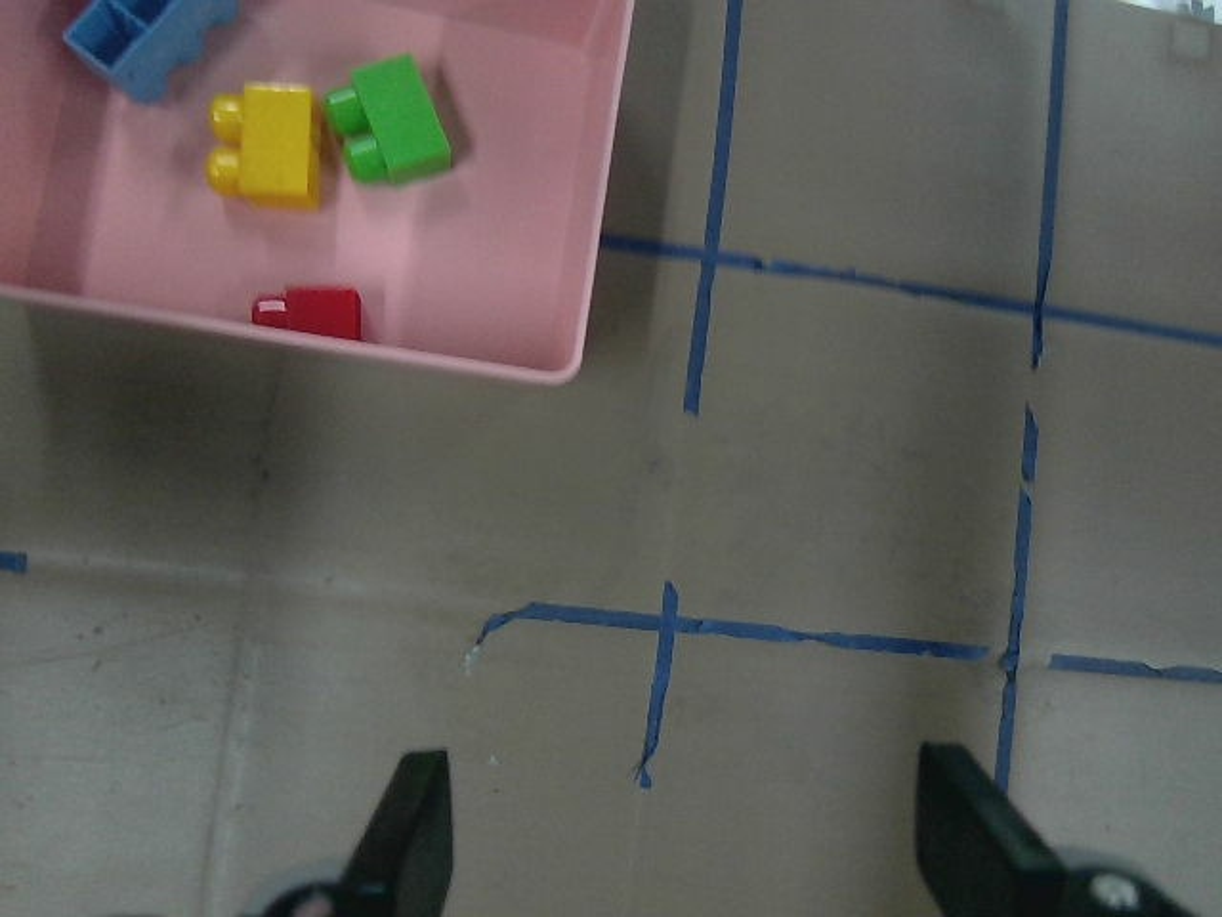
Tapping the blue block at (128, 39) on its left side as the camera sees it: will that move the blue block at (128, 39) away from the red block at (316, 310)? no
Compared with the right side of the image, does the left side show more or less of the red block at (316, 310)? more
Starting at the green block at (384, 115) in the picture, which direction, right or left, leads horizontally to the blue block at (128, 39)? left
